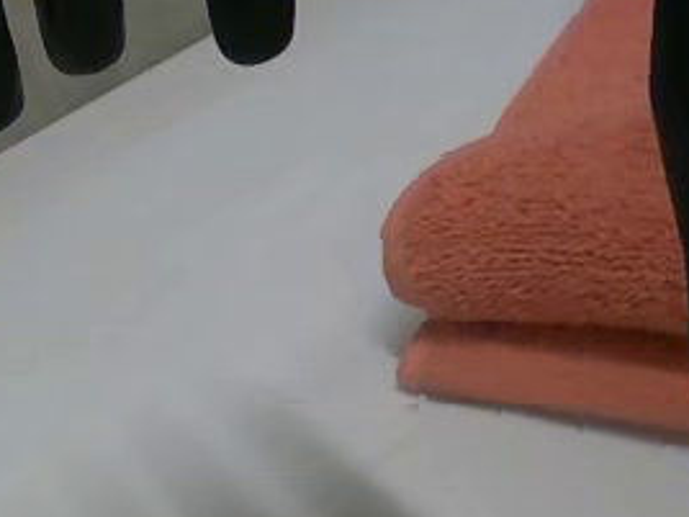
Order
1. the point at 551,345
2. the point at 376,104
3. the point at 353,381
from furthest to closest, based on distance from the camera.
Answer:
the point at 376,104 > the point at 353,381 > the point at 551,345

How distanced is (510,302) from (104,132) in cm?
45.4

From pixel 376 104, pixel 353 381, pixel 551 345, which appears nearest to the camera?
pixel 551 345

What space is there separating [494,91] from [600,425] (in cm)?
23.0

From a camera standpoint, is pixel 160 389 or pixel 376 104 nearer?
pixel 160 389

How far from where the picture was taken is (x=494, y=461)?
0.793 feet

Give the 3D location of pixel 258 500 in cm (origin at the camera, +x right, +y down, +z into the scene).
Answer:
(-2.3, 6.3, 25.9)

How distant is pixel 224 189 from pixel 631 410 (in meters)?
0.271

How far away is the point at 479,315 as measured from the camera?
257 mm

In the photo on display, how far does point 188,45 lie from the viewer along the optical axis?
77.2 cm

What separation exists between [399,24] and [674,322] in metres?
0.400

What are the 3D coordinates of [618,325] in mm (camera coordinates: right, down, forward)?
(61, 15, 232)

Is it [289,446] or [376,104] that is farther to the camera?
[376,104]

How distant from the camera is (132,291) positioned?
402mm

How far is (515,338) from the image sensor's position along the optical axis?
0.832 ft

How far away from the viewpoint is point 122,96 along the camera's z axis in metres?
0.713

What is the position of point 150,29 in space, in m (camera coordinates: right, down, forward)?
(-0.144, -0.168, 0.757)

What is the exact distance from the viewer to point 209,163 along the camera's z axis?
0.504 metres

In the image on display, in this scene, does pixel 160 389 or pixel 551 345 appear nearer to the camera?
pixel 551 345

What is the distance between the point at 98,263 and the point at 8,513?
16.8 cm

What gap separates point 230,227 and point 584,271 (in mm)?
222

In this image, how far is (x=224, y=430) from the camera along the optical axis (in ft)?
0.962

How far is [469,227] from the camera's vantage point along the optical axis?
0.806ft
